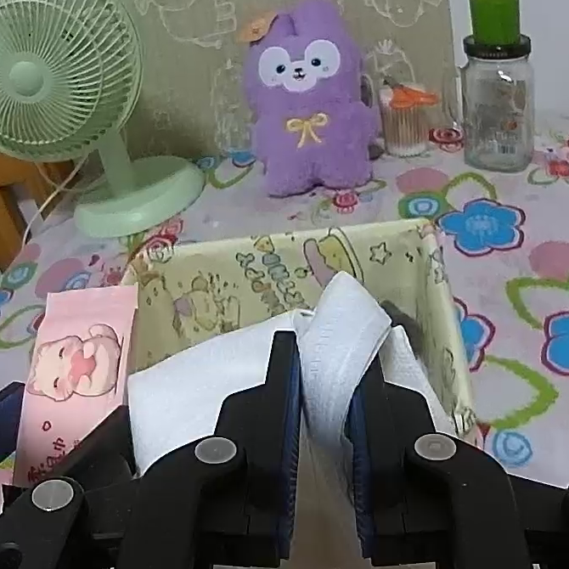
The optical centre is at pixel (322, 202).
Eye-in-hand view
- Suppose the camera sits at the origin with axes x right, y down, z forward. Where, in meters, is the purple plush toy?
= (-0.004, -0.089, 0.544)
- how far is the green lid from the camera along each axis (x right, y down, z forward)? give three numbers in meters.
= (0.168, -0.200, 0.465)
